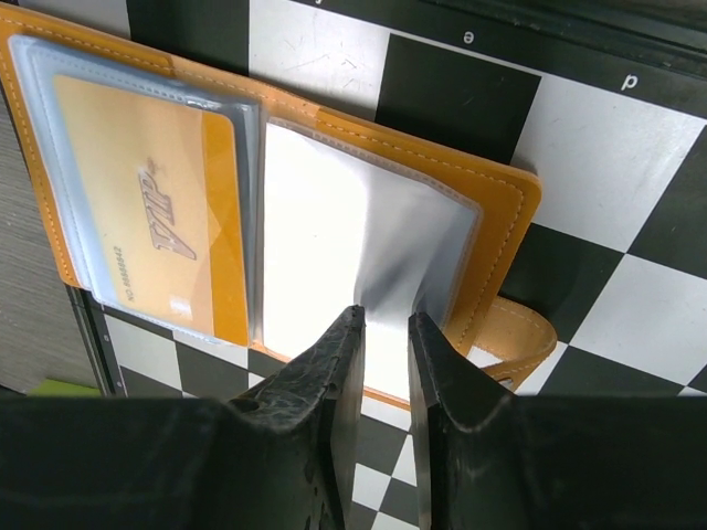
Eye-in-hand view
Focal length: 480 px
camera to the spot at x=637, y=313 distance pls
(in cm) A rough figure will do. Roughly 12 centimetres
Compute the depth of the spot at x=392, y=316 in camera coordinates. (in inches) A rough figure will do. Roughly 6 inches
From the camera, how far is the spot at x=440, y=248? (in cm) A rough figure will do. Roughly 12 centimetres
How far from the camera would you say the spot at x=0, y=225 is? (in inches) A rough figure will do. Roughly 10 inches
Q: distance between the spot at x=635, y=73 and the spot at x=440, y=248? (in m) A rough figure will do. Roughly 0.06 metres
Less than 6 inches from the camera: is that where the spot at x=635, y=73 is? Yes
